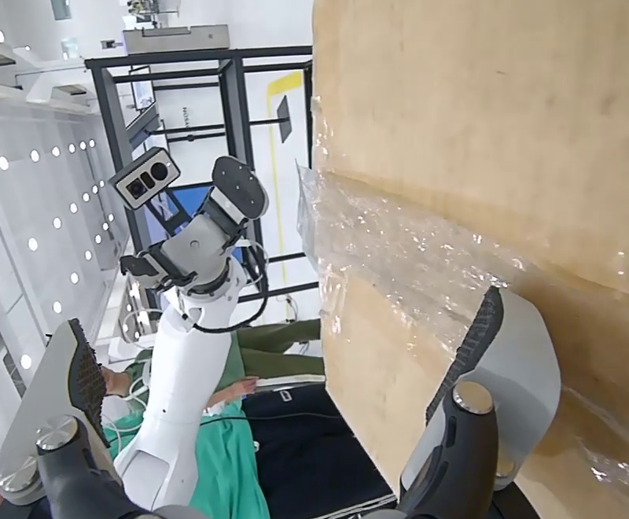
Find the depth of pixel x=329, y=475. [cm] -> Maybe 85 centimetres.
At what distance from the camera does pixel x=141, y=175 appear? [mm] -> Maybe 370 millimetres.
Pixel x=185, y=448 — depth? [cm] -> Pixel x=185, y=448 sits about 48 centimetres away.
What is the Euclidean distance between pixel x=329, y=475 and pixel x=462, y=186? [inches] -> roughly 36 inches
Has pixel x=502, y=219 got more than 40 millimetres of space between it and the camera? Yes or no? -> Yes
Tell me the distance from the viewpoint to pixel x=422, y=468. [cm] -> 7 centimetres from the camera.
